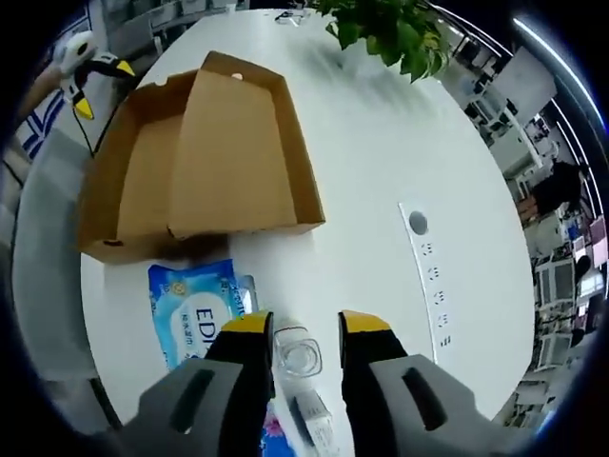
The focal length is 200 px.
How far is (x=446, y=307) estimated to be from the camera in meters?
0.252

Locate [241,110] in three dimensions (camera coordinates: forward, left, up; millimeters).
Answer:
(256, 96, 172)

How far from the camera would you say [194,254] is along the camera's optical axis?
8.87 inches

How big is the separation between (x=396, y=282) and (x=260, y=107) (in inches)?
13.59

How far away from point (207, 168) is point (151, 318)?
0.683ft

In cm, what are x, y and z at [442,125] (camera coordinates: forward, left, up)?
(43.7, -40.9, 29.7)

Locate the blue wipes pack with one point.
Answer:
(195, 309)

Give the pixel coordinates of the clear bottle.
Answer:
[297,353]

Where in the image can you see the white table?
(381, 181)

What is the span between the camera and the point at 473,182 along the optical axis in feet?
1.234

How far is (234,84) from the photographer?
26.8 centimetres

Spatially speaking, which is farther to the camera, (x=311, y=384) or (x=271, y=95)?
(x=271, y=95)

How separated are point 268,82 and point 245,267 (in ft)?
1.082

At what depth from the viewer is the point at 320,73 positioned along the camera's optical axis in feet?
1.335

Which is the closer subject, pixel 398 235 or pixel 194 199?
pixel 194 199

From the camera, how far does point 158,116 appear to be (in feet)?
0.910

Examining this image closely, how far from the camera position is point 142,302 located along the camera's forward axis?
18.8cm

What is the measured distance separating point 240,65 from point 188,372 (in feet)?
1.306

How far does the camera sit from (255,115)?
10.73 inches

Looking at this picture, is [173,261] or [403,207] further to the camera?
[403,207]
